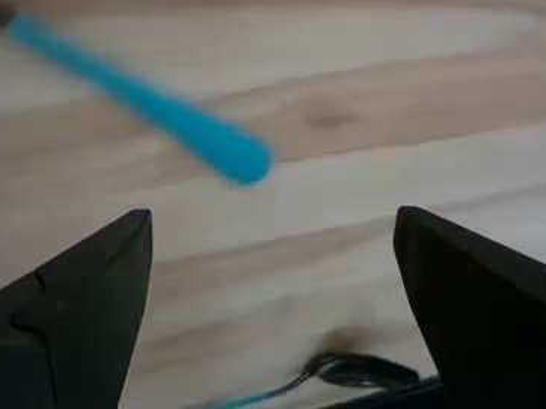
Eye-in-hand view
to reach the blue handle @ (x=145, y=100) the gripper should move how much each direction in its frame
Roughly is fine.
2 in left, 0 in up and 3 in forward.
